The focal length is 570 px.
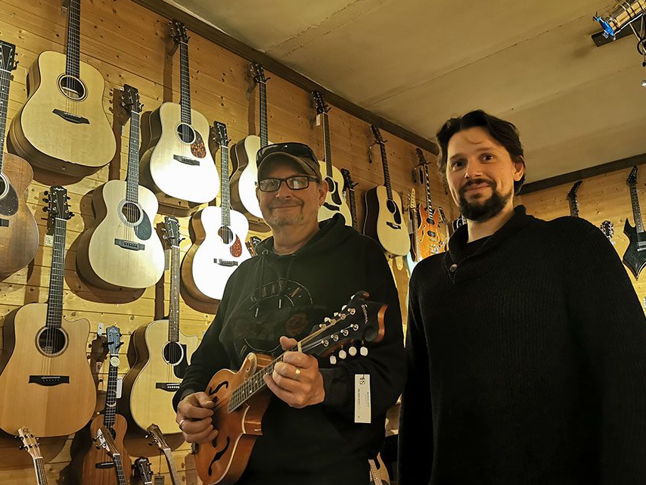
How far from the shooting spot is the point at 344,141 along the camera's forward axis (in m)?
4.75

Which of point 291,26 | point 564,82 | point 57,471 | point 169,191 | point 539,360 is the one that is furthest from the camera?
point 564,82

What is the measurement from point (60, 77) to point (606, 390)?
2.61m

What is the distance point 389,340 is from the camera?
1.40 m

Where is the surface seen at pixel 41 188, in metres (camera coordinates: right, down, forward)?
(-1.30, -0.25, 2.58)

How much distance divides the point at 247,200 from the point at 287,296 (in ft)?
6.43

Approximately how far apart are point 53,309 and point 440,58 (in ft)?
10.6

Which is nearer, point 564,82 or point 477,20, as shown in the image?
point 477,20

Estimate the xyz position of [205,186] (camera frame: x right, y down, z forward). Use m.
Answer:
(-0.66, -0.31, 3.14)

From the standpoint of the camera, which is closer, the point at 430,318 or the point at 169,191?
the point at 430,318

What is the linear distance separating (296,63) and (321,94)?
34cm

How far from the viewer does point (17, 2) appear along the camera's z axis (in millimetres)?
2722

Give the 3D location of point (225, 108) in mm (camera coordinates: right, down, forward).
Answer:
(-635, -873, 3684)

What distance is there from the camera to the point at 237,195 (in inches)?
135

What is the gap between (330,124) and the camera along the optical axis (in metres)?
4.65

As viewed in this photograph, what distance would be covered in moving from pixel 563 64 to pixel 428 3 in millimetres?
1441

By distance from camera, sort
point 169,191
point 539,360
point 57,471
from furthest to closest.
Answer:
point 169,191
point 57,471
point 539,360

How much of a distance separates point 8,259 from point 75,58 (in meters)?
1.10

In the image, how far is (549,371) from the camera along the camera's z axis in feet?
4.17

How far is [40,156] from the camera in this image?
2484mm

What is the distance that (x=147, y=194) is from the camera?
288 centimetres

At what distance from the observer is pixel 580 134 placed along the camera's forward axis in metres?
5.69

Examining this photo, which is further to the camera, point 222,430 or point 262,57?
point 262,57
